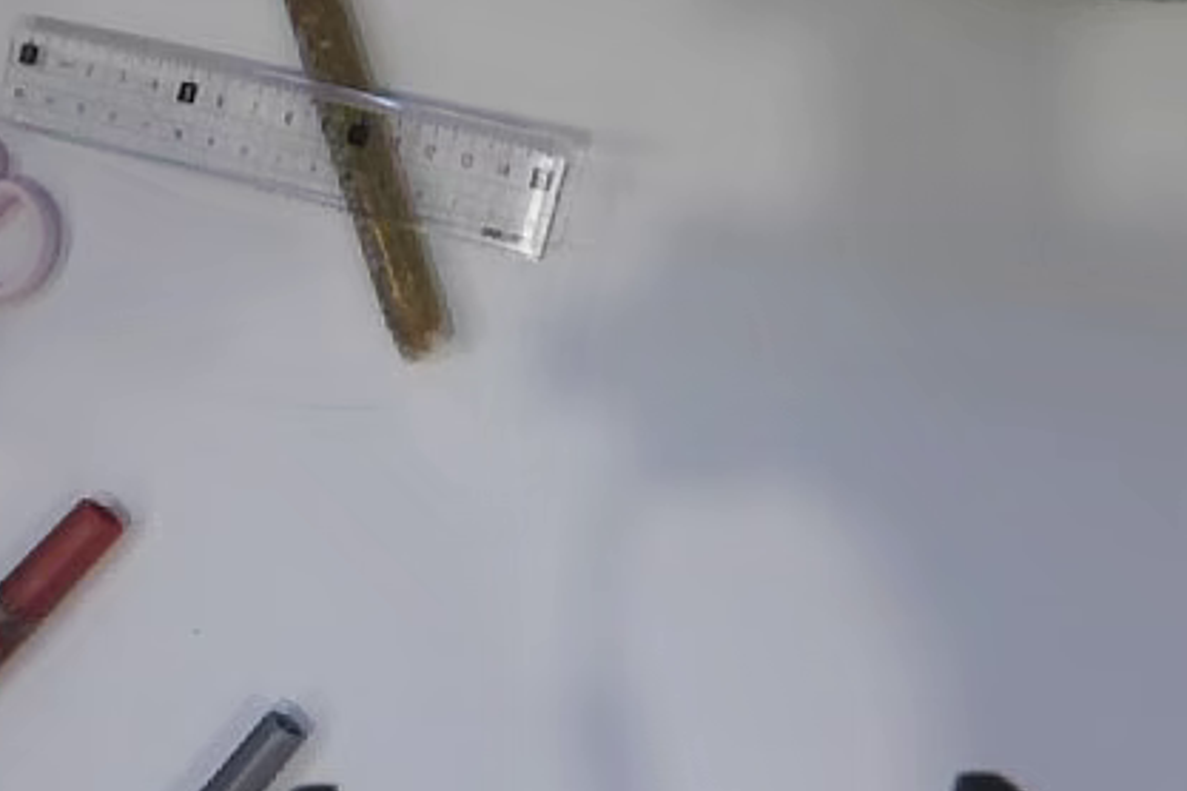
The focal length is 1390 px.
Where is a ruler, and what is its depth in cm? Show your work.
Position in the image: (231, 118)
Edge pixels: (277, 188), (302, 74)
Span in pixels = √((302 − 277)² + (188 − 74)²) = 117 px
Real span ≈ 2.9 cm
Distance from the camera = focal length × real span / span in pixels = 1390 × 2.9 / 117 = 34.5 cm
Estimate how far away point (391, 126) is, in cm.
35.2
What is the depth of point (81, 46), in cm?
37.1
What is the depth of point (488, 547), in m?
0.35
